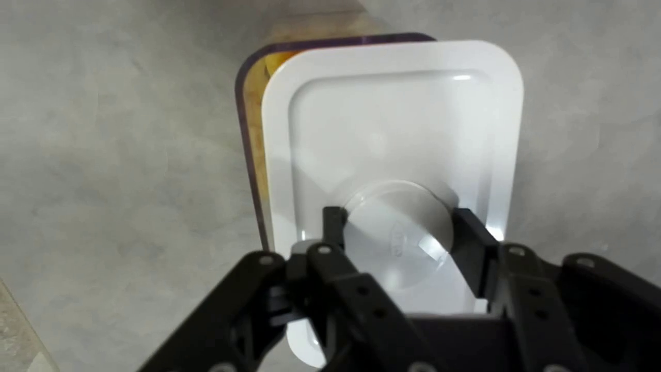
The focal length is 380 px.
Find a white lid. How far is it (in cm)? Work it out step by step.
Position in the image: (391, 117)
Edge pixels: (267, 177), (513, 177)
Size in pixels = 513 - 267 = 246 px
Actual size ~ 11.2 cm
Distance from the camera = focal length * actual size / size in pixels = 380 * 11.2 / 246 = 17.3 cm
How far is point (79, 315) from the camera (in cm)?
44.5
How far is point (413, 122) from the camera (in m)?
0.167
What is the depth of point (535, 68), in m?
0.332
